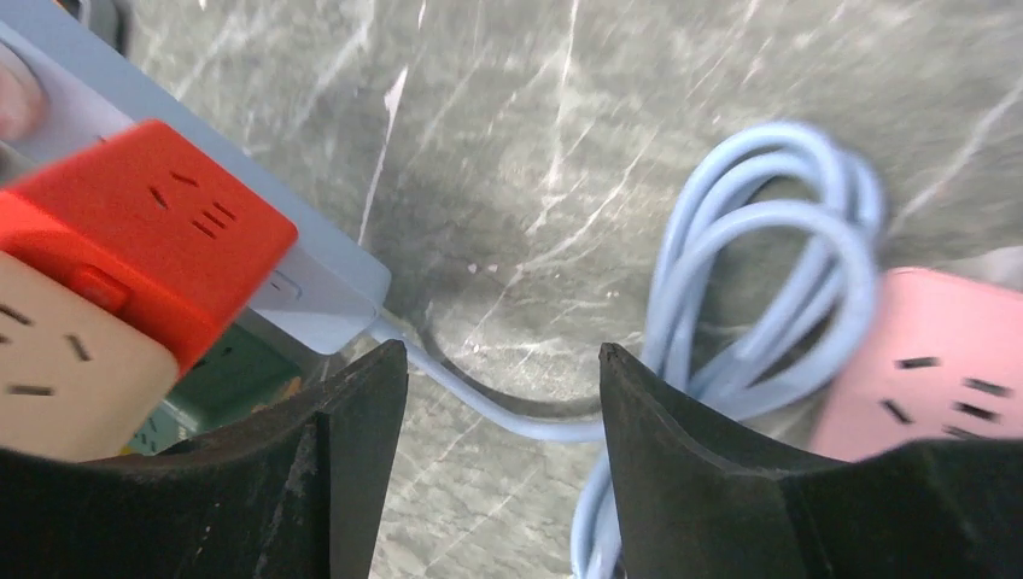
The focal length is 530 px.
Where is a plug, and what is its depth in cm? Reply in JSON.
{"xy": [133, 220], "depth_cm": 14.2}
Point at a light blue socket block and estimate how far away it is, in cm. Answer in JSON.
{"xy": [321, 294], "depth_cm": 20.3}
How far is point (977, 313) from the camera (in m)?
0.123
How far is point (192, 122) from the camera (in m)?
0.186
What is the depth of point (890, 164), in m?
0.152
